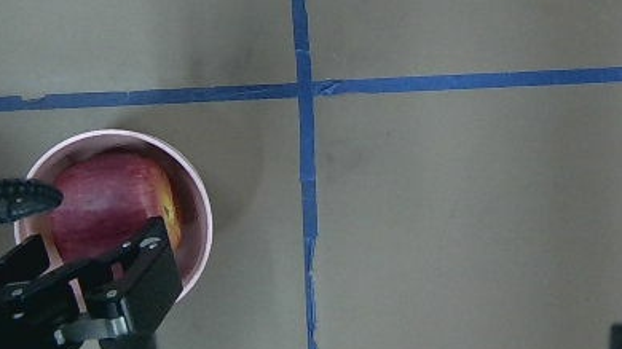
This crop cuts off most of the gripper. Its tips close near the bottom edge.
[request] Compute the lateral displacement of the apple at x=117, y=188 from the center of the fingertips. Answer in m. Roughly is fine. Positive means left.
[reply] 0.13
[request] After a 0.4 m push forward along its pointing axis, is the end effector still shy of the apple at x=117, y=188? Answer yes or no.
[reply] no
